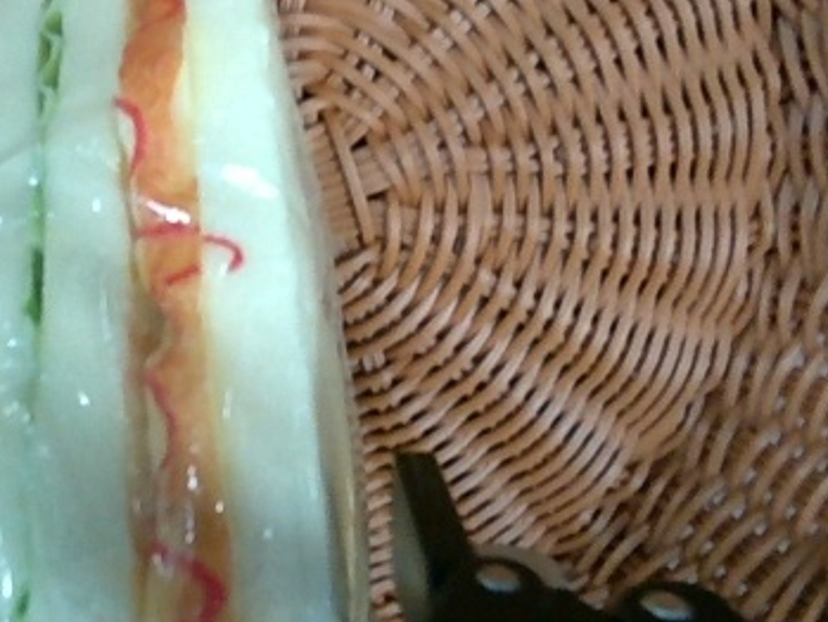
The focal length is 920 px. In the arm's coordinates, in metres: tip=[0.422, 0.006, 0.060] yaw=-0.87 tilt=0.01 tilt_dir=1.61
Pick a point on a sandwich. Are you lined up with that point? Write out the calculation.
Sandwich: pixel (143, 328)
Spot straight below the gripper: (258, 395)
Gap right in the picture ≈ -0.010 m
Gap up in the picture ≈ 0.041 m
Picture right, in the arm's axes = (cos(yaw), sin(yaw)) = (cos(-0.87), sin(-0.87)) = (0.645, -0.764)
Picture up, in the arm's axes = (-sin(yaw), cos(yaw)) = (0.764, 0.645)
Move = gap right × picture right + gap up × picture up = -0.010 × (0.645, -0.764) + 0.041 × (0.764, 0.645) = (0.025, 0.034) m
Goal = tip + move = (0.422, 0.006) + (0.025, 0.034) = (0.447, 0.040) m
Distance to move = √(0.025² + 0.034²) = 0.042 m
Lined up (within 0.02 m)? 0.042 ≥ 0.02, so no
